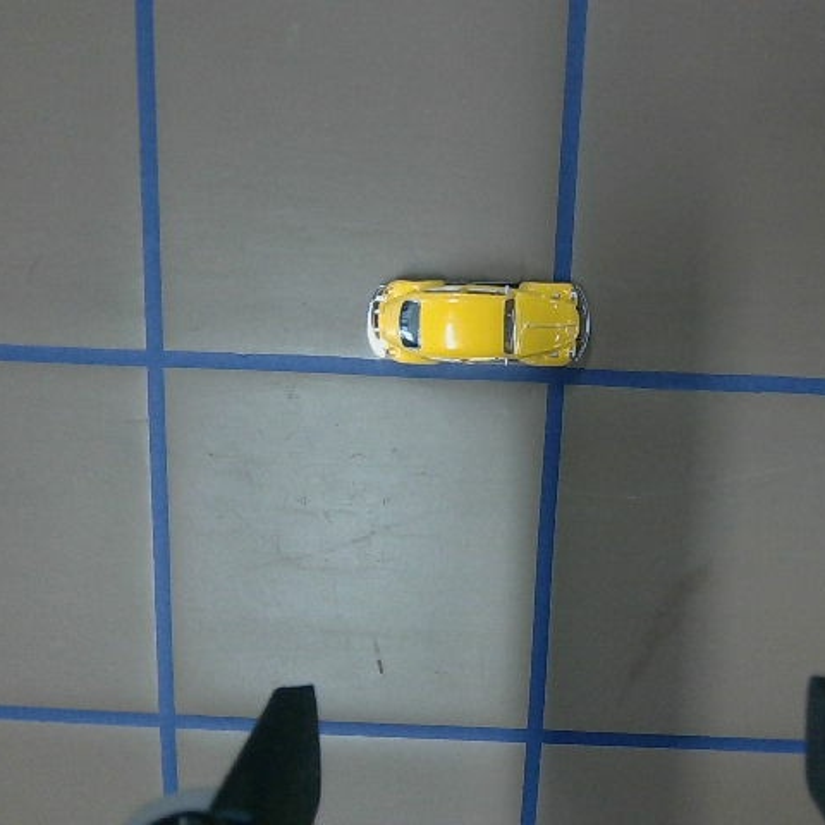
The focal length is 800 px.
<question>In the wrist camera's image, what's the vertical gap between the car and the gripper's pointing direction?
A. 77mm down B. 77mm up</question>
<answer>B. 77mm up</answer>
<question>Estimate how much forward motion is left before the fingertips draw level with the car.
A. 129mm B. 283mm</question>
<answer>B. 283mm</answer>
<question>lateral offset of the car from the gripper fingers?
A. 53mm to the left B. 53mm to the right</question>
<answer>A. 53mm to the left</answer>
